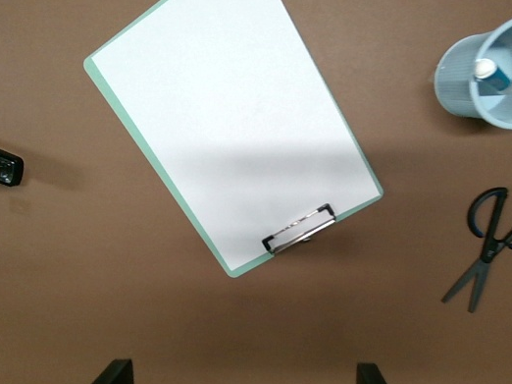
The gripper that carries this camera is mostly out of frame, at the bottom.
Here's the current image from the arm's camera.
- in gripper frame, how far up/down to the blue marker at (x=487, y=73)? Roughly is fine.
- Move 17 centimeters up.
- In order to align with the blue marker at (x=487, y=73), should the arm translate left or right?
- From what I can see, right.
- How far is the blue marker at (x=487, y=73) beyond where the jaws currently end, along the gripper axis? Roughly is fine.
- Close to 15 centimeters.
